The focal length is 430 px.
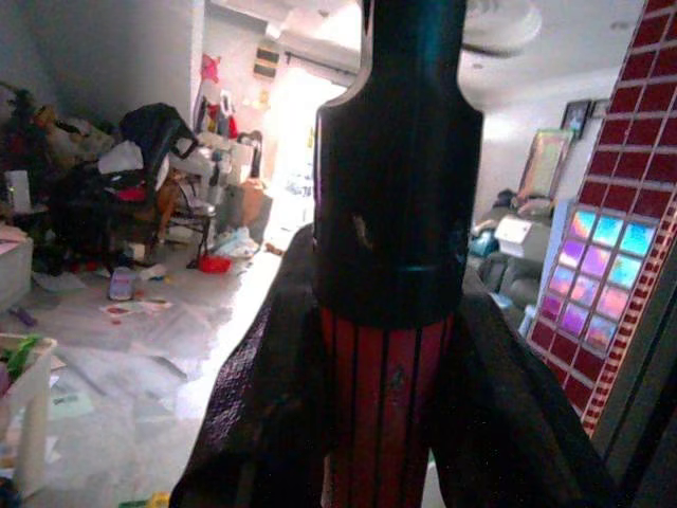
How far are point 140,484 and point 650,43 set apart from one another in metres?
1.476

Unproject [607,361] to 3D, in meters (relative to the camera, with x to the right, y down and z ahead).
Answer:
(0.386, 0.159, 0.619)

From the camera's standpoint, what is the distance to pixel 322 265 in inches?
2.48

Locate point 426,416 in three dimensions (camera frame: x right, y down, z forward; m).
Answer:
(0.014, 0.026, 0.069)

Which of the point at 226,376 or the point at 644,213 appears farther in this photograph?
the point at 644,213

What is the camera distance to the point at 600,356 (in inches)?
24.75

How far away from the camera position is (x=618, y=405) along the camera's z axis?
617 millimetres

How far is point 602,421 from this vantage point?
2.051 feet

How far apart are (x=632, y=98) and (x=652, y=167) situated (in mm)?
125

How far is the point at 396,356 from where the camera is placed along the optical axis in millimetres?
62

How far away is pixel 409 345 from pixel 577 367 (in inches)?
28.10

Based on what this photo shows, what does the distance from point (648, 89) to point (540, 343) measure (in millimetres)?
429

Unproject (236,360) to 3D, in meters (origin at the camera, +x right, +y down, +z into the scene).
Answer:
(-0.016, 0.017, 0.066)

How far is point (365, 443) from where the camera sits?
0.230ft

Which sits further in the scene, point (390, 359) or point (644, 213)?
point (644, 213)

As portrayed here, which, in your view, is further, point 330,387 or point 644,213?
point 644,213

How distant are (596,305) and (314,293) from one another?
0.705 metres

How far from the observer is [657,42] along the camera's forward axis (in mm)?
646

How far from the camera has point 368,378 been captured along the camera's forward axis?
0.210 feet

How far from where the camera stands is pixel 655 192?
0.604 meters

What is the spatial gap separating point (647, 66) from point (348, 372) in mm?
806
